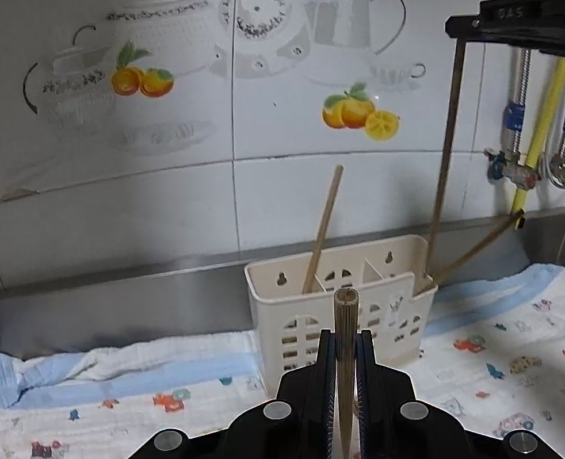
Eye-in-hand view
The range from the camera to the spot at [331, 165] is 405 mm.
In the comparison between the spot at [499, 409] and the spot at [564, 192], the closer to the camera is the spot at [499, 409].
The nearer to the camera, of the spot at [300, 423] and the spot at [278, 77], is the spot at [300, 423].
